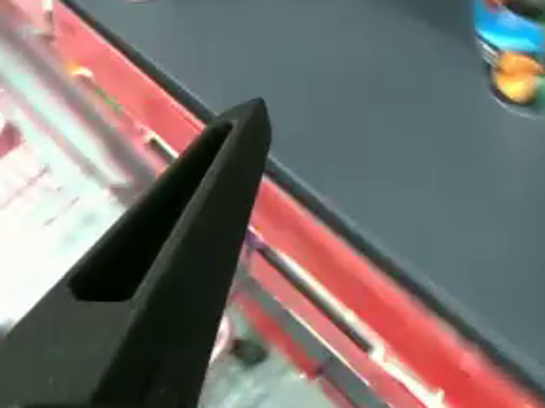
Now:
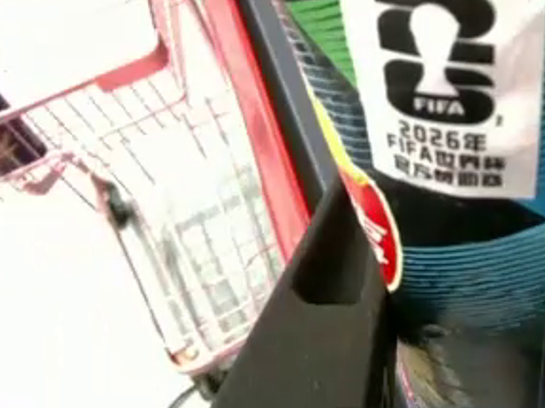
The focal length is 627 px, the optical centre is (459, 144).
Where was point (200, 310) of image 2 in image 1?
hidden
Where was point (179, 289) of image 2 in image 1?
hidden
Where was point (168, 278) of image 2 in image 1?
hidden
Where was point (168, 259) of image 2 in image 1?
hidden
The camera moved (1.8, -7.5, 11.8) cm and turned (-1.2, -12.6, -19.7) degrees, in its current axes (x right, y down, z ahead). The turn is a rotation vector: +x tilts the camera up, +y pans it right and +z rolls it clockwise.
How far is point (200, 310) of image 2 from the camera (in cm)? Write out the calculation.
Same point in image 1: hidden, so can't triangulate
Depth ≈ 125.7 cm
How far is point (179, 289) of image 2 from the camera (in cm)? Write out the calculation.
Same point in image 1: hidden, so can't triangulate
Depth ≈ 130.9 cm
